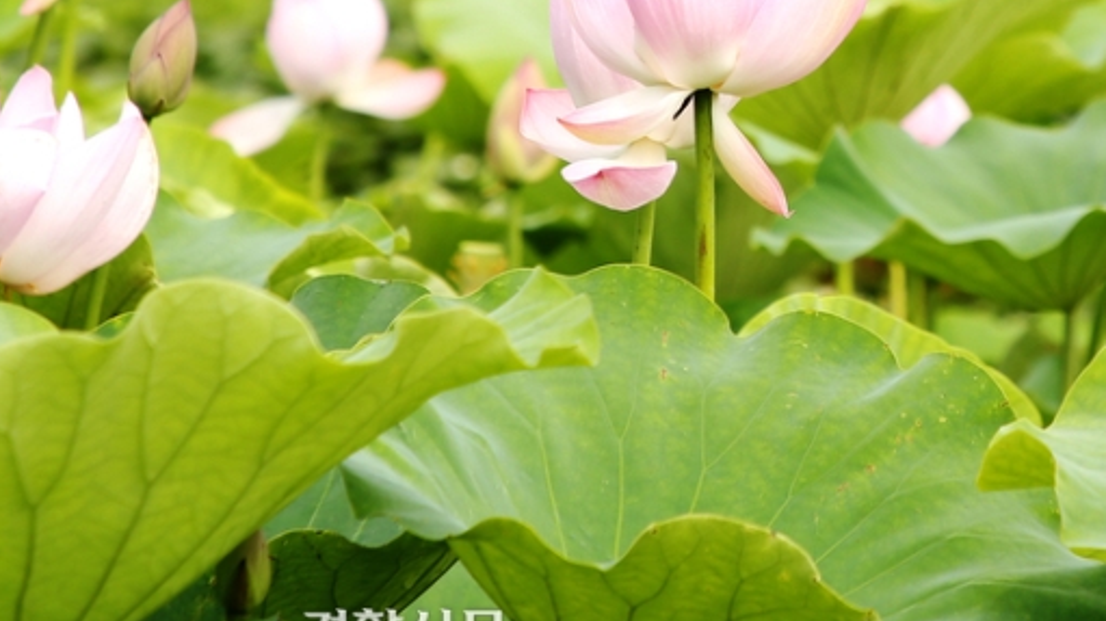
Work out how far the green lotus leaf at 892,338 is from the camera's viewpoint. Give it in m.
1.82

